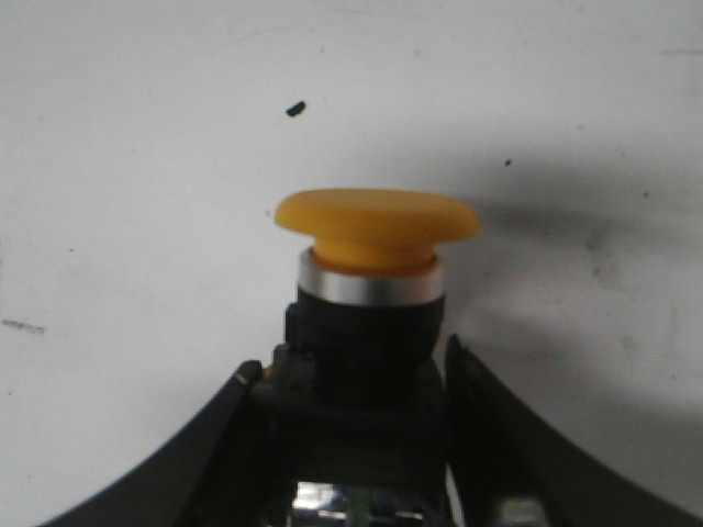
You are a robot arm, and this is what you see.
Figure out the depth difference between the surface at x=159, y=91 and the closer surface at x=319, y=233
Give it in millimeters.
64
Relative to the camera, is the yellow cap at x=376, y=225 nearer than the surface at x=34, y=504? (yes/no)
Yes.
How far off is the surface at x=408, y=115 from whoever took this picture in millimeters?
148
